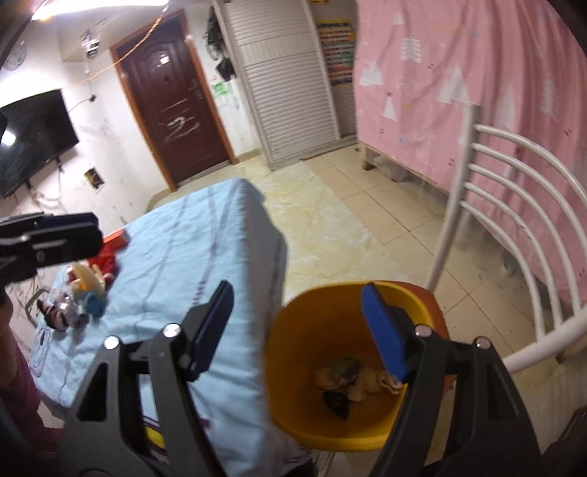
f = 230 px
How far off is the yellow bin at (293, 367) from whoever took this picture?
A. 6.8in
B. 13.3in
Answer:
B
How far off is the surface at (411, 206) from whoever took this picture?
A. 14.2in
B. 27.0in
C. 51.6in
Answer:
C
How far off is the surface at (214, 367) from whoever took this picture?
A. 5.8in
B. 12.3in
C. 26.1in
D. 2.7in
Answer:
A
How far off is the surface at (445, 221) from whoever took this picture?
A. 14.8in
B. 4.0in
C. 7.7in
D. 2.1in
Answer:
A
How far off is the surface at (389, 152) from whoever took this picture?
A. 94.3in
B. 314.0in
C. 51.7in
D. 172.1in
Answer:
C
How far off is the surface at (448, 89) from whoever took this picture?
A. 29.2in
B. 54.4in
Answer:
A
